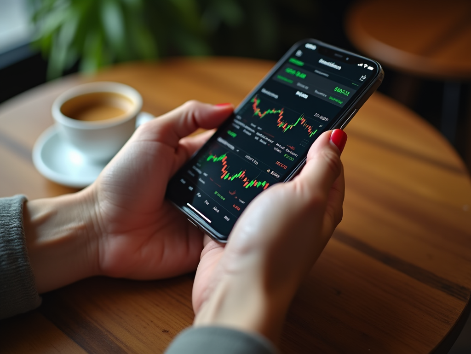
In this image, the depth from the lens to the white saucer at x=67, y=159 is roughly 655 millimetres.
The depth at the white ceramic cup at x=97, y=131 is 615 millimetres.
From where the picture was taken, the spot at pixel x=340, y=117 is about 518 millimetres away.
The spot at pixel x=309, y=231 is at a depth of 456 millimetres.
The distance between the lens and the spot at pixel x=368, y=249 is 551 millimetres.
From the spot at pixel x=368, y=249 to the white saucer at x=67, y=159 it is 328 millimetres.
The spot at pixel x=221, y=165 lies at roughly 553 millimetres from the camera.
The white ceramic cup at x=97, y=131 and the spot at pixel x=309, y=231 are 265 millimetres apart.
